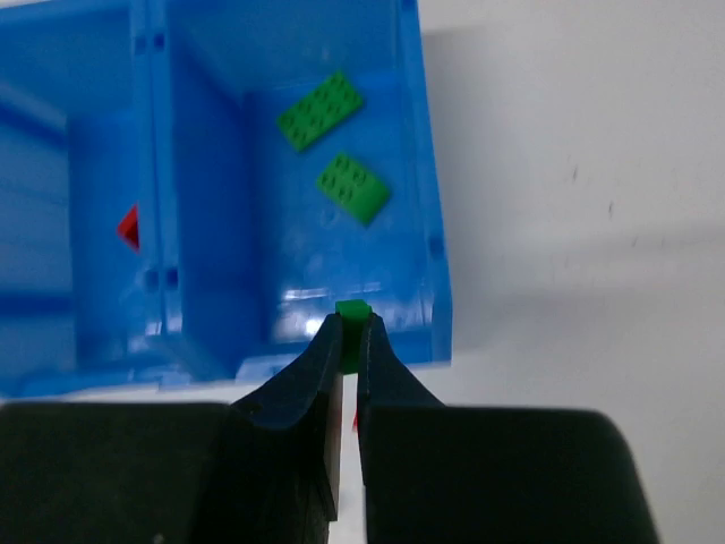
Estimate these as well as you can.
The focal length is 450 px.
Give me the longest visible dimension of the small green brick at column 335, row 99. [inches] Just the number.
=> 2.5
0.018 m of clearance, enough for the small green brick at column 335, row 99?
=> no
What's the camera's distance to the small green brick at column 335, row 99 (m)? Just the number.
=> 0.338
